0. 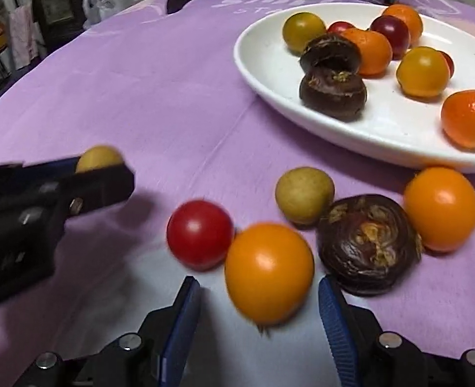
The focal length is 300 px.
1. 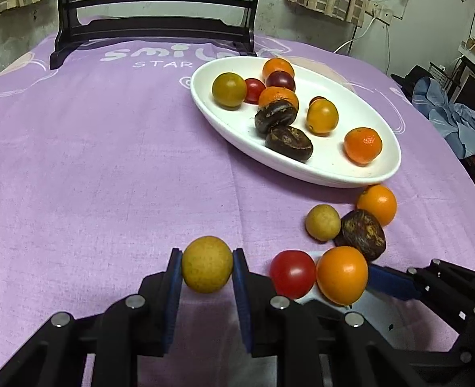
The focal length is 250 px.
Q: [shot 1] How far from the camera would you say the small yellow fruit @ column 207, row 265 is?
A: roughly 106mm
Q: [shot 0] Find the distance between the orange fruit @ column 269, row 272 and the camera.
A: roughly 100mm
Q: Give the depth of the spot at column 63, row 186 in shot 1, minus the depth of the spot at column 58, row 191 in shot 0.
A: 69mm
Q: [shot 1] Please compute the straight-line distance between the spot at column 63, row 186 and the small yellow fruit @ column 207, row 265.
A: roughly 134mm
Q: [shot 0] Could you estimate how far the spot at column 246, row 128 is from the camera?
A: roughly 191mm
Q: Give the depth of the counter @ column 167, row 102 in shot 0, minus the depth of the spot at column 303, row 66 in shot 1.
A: -178mm
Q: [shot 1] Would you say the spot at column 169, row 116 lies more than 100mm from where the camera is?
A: yes
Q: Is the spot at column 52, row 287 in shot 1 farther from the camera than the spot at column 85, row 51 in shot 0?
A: no
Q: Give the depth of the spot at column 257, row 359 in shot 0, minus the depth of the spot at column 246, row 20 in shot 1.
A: -256mm
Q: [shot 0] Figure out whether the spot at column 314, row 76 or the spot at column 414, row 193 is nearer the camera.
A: the spot at column 414, row 193
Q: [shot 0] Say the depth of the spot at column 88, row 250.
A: roughly 152mm
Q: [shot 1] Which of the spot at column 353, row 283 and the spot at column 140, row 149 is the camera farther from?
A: the spot at column 140, row 149
